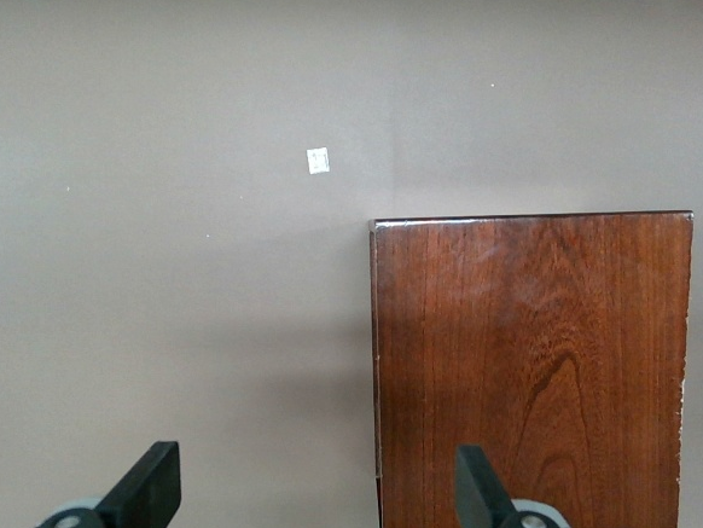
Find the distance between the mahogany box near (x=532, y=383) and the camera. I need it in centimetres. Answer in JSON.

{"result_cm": 38.6}

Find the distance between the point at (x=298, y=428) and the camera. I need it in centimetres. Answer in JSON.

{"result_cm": 60.1}

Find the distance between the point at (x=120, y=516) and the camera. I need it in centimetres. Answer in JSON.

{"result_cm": 11.2}

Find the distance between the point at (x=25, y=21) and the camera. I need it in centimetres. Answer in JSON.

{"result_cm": 55.9}

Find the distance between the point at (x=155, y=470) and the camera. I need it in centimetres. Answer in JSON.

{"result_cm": 13.1}

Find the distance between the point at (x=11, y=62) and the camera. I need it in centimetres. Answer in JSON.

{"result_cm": 56.3}

